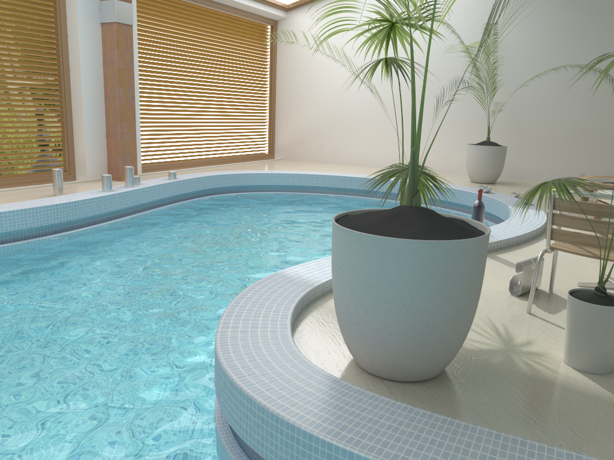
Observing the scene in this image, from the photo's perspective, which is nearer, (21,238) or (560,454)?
(560,454)

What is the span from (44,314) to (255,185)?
5649 mm

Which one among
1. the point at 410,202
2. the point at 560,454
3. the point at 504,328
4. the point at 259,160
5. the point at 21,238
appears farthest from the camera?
the point at 259,160

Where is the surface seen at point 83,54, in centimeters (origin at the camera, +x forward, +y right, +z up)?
(723, -305, 239)

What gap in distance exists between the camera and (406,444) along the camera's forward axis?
1674mm

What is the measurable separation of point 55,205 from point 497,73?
307 inches

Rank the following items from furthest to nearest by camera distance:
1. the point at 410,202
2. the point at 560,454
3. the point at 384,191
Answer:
the point at 384,191 → the point at 410,202 → the point at 560,454

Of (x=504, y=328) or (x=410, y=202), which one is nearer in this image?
(x=410, y=202)

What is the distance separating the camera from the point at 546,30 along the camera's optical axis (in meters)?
9.16

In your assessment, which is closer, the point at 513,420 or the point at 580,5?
the point at 513,420

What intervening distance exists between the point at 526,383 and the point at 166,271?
3054 millimetres

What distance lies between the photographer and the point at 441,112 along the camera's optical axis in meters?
10.3

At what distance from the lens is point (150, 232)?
579 centimetres

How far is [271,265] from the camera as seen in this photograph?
4729mm

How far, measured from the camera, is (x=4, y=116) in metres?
6.87

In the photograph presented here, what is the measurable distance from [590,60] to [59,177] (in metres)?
8.42

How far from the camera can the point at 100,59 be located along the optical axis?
7487 millimetres

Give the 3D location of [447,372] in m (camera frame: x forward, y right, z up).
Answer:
(2.32, 0.61, -0.62)

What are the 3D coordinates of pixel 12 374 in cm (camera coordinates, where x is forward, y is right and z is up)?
(269, -149, -73)

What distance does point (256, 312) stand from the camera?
8.92 feet

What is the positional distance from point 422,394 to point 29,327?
7.99 feet

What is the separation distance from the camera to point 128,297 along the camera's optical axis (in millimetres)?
3819

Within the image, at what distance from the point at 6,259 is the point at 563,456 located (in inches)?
179
